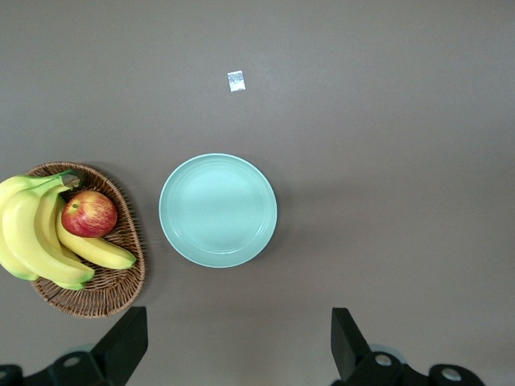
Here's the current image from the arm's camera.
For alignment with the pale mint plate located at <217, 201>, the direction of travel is left.
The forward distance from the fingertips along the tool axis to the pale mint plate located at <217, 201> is 0.377 metres.
